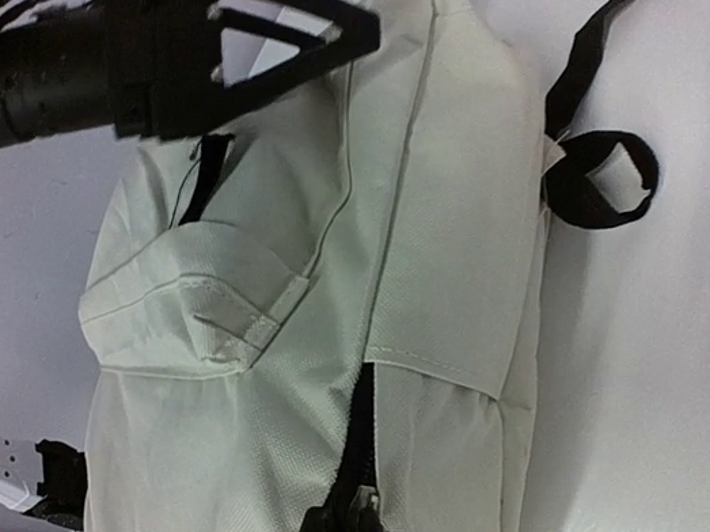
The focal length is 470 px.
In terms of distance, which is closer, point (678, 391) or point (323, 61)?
point (323, 61)

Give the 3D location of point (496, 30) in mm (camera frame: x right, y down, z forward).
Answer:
(117, -197, 345)

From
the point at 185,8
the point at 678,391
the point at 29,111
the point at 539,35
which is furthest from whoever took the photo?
the point at 539,35

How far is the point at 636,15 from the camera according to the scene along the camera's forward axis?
260 mm

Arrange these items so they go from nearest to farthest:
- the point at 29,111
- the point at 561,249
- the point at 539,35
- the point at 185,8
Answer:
the point at 185,8
the point at 29,111
the point at 561,249
the point at 539,35

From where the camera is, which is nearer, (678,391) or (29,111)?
(29,111)

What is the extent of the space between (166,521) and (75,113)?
0.186 meters

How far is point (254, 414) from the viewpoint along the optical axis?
0.499 feet

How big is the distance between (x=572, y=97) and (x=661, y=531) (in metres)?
0.267

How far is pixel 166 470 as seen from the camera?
0.191 meters

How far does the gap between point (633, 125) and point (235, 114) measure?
235mm

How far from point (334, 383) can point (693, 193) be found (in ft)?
0.716

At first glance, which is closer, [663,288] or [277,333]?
[277,333]

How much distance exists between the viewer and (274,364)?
164mm

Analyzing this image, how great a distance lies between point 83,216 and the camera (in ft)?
1.809

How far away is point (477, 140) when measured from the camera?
0.182m

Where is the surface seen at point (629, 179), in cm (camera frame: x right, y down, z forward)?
(16.1, -5.2, 24.0)

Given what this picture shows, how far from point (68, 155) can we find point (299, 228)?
49.3 cm

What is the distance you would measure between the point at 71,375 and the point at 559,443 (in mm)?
625

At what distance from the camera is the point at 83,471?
41.6 centimetres

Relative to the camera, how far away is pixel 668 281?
0.210m

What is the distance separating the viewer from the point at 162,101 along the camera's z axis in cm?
14.5

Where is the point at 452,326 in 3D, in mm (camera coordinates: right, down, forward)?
(35, 21, 162)
